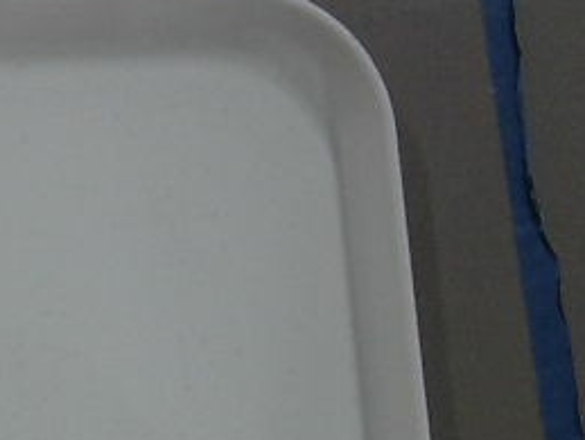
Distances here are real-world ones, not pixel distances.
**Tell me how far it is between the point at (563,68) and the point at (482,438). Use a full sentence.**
The distance separating the point at (563,68) and the point at (482,438) is roughly 9.2 centimetres.

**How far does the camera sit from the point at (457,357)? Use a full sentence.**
The z-distance from the camera to the point at (457,357) is 24.7 centimetres.

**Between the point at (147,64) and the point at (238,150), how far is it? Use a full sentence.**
The Euclidean distance from the point at (238,150) to the point at (147,64) measures 2.8 centimetres.

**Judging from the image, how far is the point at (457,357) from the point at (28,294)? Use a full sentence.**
A straight line from the point at (457,357) to the point at (28,294) would be 9.9 centimetres long.

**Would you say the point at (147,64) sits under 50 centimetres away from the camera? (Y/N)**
Y

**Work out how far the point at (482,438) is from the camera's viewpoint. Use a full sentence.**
The estimated depth of the point at (482,438) from the camera is 24.5 centimetres.

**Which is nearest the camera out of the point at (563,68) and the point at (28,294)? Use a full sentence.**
The point at (563,68) and the point at (28,294) differ in depth, and the closer of them is the point at (28,294).

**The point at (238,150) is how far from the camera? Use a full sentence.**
The estimated depth of the point at (238,150) from the camera is 24.2 centimetres.

